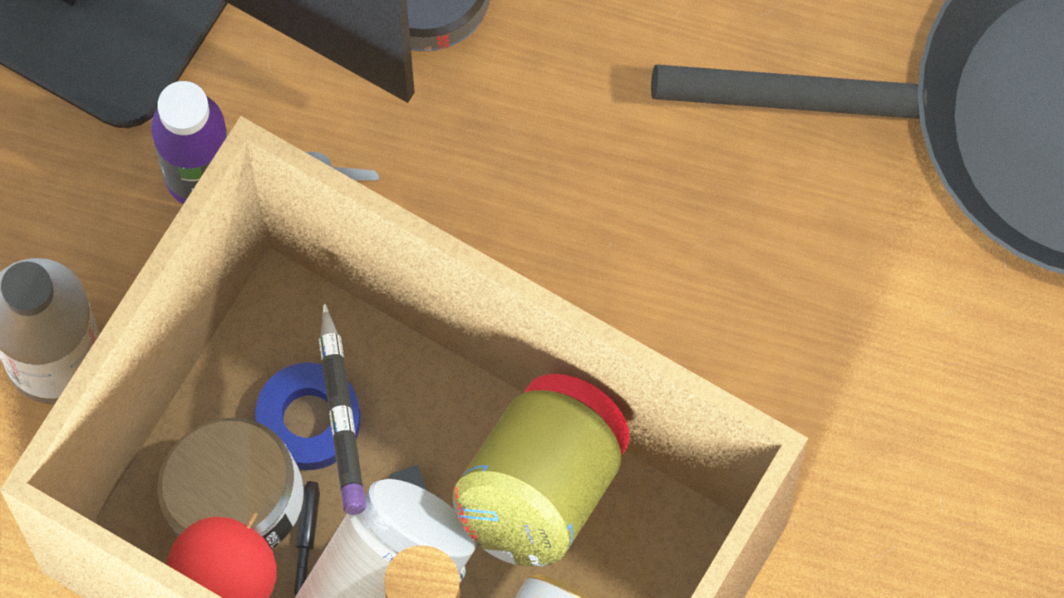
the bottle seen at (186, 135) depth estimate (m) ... 2.63
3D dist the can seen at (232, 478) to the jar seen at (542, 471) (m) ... 0.22
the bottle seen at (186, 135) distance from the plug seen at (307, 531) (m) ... 0.26
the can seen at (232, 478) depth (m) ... 2.63
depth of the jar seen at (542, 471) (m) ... 2.52
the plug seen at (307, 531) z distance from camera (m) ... 2.67
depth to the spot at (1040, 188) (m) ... 2.74
